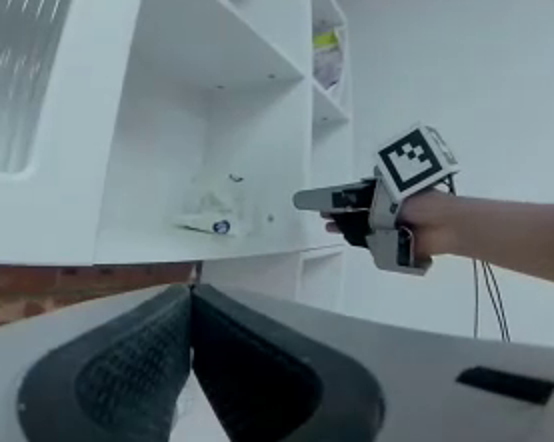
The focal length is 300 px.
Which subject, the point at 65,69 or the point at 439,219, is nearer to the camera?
the point at 65,69

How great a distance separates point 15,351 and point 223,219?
16.90 inches

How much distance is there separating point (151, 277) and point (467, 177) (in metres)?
0.97

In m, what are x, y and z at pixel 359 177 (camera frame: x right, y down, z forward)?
(0.300, -0.151, 1.127)

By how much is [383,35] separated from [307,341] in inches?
51.35

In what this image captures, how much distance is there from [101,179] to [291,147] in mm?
412

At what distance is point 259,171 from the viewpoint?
0.59 metres

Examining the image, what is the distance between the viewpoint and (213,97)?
64.6 centimetres

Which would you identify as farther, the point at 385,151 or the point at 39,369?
the point at 385,151

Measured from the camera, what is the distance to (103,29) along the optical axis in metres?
0.17

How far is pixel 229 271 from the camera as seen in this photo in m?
0.64

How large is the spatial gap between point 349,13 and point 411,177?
3.770 feet

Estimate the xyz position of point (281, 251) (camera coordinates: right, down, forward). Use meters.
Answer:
(0.006, 0.046, 0.483)

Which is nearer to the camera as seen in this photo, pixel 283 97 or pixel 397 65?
pixel 283 97

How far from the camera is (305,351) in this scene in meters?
0.08

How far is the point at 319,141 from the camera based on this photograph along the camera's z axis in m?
0.83

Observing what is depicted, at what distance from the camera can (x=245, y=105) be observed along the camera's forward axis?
1.994ft

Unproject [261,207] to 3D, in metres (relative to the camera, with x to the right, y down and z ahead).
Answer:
(-0.030, -0.026, 0.587)

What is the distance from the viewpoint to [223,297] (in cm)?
10.8

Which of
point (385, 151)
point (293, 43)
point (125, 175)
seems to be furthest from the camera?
point (293, 43)

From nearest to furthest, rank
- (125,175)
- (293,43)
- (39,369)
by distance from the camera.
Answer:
(39,369), (125,175), (293,43)

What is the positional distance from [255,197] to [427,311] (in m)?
0.75

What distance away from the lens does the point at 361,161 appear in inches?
44.21
